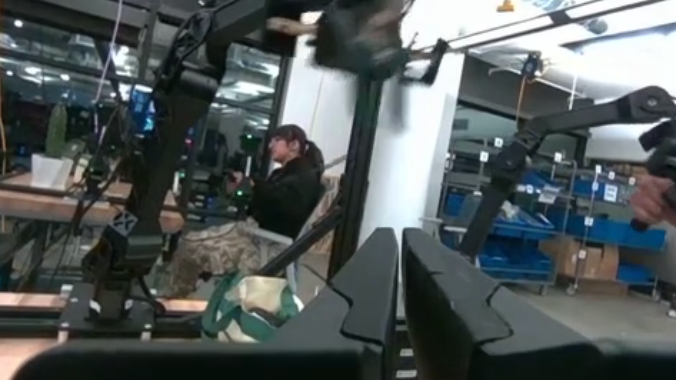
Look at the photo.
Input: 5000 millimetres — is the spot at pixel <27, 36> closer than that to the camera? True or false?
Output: True
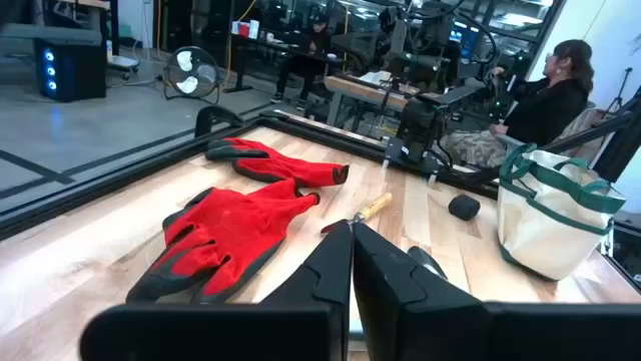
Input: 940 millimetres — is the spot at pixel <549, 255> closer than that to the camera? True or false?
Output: True
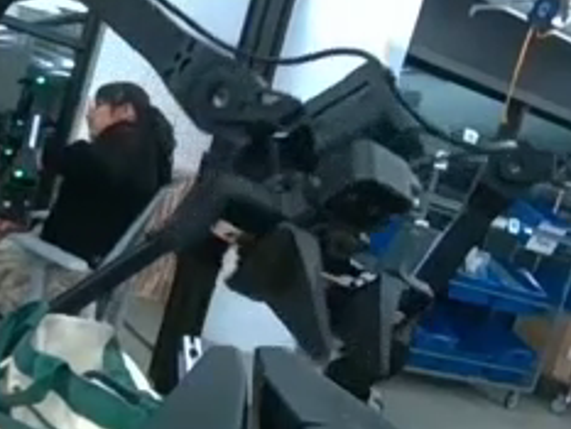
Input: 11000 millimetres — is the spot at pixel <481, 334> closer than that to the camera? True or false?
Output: True
